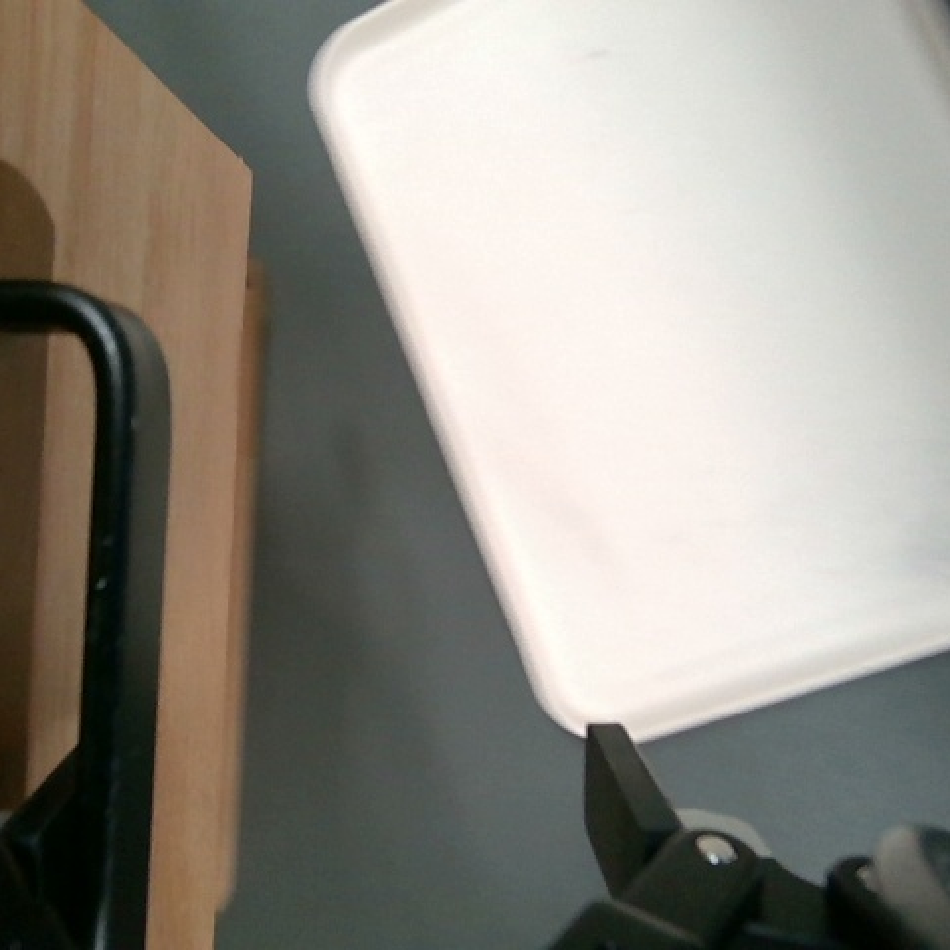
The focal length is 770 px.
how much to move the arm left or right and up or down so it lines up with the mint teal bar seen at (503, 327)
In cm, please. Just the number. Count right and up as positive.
Not in the image.
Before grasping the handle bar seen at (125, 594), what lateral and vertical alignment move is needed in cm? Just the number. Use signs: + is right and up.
[-3.3, 3.9]
